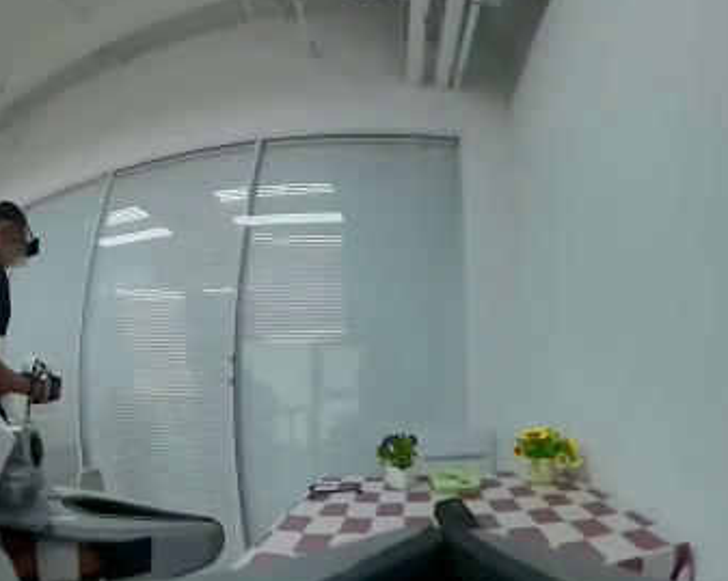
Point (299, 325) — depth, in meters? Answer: ~1.533 m
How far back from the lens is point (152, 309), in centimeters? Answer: ~168.4 cm
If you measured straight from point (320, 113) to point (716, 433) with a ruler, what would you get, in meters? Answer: ~2.111 m
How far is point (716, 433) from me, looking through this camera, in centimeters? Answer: ~29.3 cm
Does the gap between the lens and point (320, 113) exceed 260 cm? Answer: Nope
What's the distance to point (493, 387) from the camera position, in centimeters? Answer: ~130.1 cm
